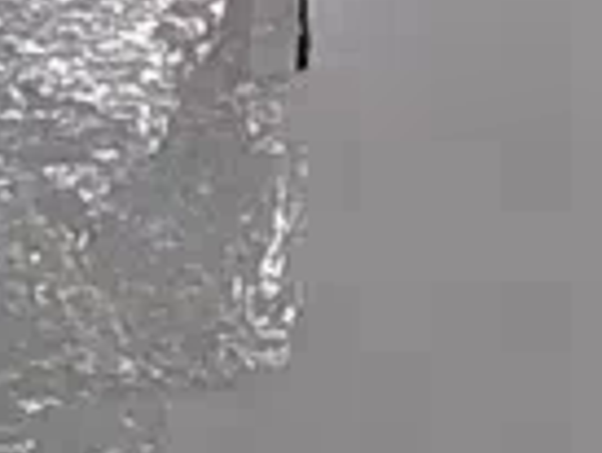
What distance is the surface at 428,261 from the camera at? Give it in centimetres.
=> 33.9 cm
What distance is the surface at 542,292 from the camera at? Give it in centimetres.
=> 35.6 cm
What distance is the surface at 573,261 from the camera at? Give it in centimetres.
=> 36.0 cm
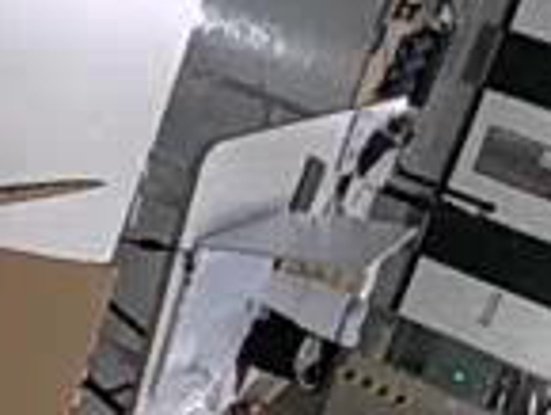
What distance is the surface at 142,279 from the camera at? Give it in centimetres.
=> 272.1 cm
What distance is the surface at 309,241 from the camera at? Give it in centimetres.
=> 120.5 cm
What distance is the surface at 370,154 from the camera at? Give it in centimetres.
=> 179.7 cm
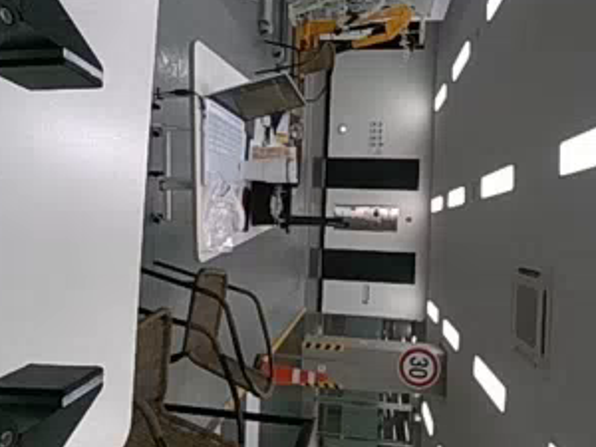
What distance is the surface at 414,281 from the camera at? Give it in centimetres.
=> 995.4 cm
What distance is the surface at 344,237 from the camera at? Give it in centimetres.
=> 1024.3 cm
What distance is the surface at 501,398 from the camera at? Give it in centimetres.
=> 455.2 cm
